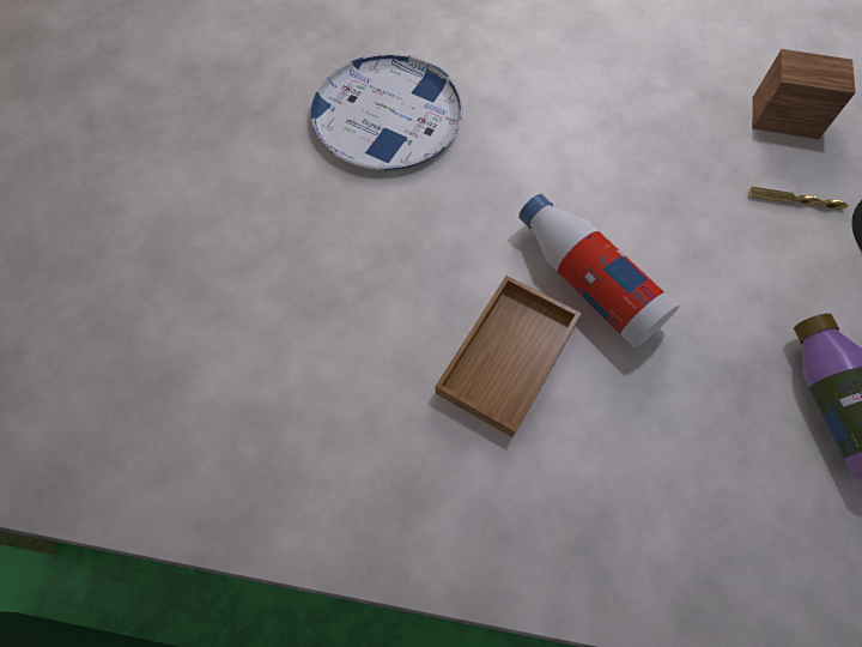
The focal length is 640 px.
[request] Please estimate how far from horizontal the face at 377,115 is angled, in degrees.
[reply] 0
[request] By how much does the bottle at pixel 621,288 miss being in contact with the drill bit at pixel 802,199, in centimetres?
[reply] 16
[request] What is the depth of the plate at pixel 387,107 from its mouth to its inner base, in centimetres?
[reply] 1
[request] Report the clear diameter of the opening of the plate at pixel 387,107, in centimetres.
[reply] 15
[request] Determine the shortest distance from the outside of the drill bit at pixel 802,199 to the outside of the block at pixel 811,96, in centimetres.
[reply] 8
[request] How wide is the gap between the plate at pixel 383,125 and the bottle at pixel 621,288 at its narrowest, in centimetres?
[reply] 11
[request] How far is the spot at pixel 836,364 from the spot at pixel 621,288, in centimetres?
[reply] 17
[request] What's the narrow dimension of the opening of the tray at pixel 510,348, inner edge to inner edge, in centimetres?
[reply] 6
